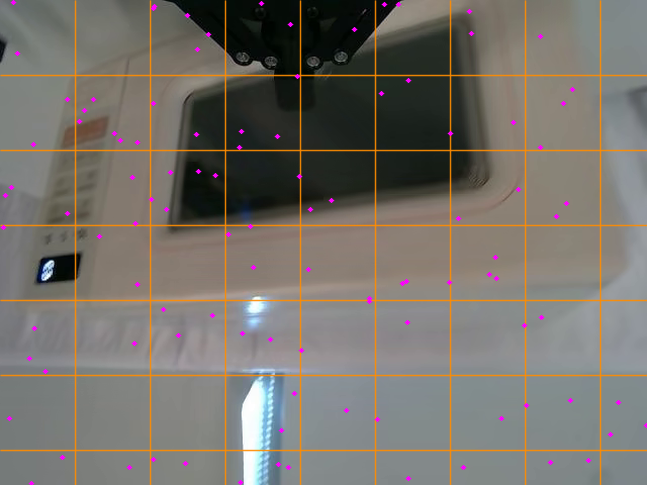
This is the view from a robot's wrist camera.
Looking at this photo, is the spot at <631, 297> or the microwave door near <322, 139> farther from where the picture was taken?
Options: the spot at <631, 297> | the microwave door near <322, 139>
the spot at <631, 297>
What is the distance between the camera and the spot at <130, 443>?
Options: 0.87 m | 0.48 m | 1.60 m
0.87 m
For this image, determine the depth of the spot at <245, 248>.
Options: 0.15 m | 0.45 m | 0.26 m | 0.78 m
0.26 m
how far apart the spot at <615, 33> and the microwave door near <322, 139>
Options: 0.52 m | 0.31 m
0.31 m
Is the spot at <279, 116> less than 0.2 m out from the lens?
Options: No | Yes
No
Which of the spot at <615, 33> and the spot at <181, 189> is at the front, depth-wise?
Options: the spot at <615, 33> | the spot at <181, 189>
the spot at <181, 189>
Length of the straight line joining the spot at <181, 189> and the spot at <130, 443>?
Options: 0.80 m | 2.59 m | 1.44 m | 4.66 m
0.80 m
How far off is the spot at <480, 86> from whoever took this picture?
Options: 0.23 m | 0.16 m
0.23 m
